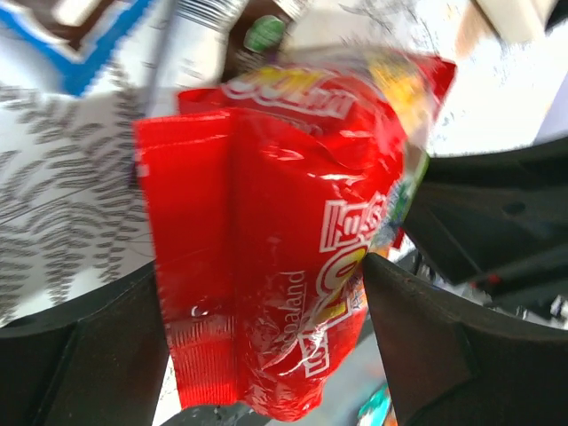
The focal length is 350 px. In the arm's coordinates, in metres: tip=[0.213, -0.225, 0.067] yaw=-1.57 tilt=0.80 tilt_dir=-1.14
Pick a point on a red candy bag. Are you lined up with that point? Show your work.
Red candy bag: at (271, 184)
Where the gripper would land if lowered vertically: (273, 258)
Offset right in the image: about -0.023 m
Offset up in the image: about 0.053 m
Image right, in the arm's axes = (cos(yaw), sin(yaw)) = (cos(-1.57), sin(-1.57)) = (0.001, -1.000)
Image up, in the arm's axes = (-sin(yaw), cos(yaw)) = (1.000, 0.001)
Move = offset right * image right + offset up * image up = -0.023 * (0.001, -1.000) + 0.053 * (1.000, 0.001) = (0.053, 0.023) m
New position = tip + move = (0.213, -0.225) + (0.053, 0.023) = (0.266, -0.202) m
Length of the move = sqrt(0.053^2 + 0.023^2) = 0.058 m
Lined up (within 0.02 m)? 0.058 >= 0.02, so no
